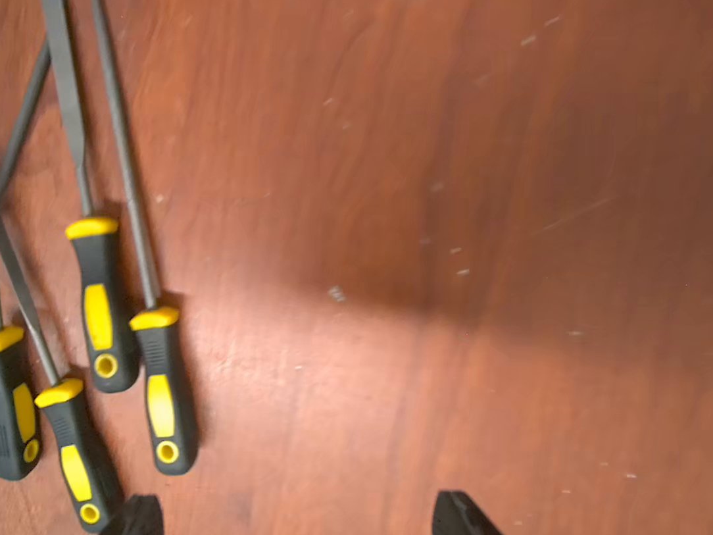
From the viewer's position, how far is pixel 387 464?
18.0cm

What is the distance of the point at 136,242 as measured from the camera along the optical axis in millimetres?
159

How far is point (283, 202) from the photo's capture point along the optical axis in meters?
0.161

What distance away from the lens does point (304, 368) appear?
173 millimetres

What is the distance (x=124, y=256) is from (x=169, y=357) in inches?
1.60

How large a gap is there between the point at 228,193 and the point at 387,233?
0.060m

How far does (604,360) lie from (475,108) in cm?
9.9

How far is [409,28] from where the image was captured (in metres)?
0.153

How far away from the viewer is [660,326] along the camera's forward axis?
6.86 inches

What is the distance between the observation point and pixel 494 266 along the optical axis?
0.552 ft

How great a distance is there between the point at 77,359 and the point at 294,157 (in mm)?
119

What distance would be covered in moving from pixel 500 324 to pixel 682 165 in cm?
7.8

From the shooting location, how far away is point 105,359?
0.156m

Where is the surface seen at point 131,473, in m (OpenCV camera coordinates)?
(-0.098, 0.083, 0.180)

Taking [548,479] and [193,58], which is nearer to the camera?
[193,58]

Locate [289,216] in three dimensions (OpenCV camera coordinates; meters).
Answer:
(-0.026, -0.018, 0.162)

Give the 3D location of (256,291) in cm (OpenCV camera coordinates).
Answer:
(-4.0, 0.9, 16.7)

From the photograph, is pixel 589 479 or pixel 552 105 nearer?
pixel 552 105

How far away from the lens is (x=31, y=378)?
17.3cm

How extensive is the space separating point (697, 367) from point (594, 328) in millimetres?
40
